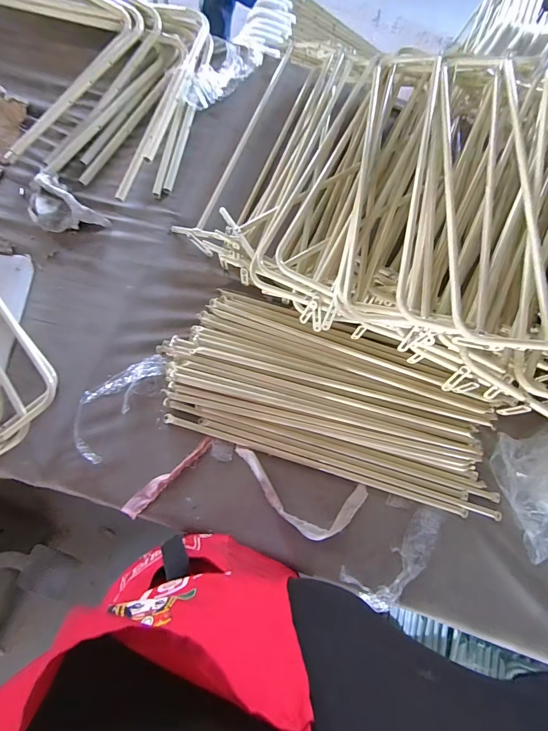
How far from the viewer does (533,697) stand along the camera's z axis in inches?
8.54

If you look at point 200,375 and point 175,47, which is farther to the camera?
point 175,47

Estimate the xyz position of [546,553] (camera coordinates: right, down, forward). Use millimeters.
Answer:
(487, 336, 639)

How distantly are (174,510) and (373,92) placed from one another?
0.946 m

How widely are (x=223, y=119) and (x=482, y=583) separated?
3.949 ft

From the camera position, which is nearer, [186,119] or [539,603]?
[539,603]

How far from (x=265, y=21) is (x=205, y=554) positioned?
1.477 meters

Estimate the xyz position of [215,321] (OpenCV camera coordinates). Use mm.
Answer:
(-126, -93, 764)

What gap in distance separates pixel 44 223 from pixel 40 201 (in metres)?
0.048

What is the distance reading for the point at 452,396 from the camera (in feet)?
2.467

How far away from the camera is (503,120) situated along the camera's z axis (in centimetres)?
74.4

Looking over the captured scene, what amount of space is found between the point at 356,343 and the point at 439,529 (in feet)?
1.324

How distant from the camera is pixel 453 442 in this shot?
0.735 metres

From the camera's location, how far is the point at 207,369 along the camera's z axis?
0.741 metres

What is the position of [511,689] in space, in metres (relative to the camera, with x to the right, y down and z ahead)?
(0.148, 0.202, 0.223)

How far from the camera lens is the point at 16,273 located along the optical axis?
77.6 centimetres

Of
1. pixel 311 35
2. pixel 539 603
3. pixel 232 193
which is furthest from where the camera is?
pixel 311 35

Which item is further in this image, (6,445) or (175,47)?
(175,47)

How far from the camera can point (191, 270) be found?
0.814 metres

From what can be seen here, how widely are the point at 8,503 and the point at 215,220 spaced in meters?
1.217

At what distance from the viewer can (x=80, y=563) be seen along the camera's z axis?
1.126 metres

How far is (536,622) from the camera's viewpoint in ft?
2.116

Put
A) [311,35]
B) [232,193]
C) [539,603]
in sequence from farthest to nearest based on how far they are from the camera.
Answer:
[311,35] → [232,193] → [539,603]
